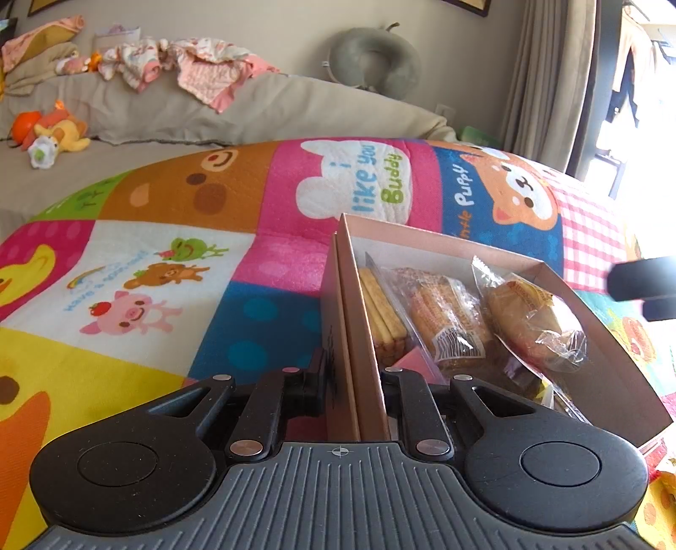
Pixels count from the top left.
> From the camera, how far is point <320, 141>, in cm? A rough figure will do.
37 cm
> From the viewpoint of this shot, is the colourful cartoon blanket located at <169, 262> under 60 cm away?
yes
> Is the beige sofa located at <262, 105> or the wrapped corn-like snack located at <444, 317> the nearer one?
the wrapped corn-like snack
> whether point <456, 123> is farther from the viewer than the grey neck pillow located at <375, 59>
yes
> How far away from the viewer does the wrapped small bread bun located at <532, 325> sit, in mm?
164 mm
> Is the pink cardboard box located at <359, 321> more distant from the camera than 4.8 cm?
yes
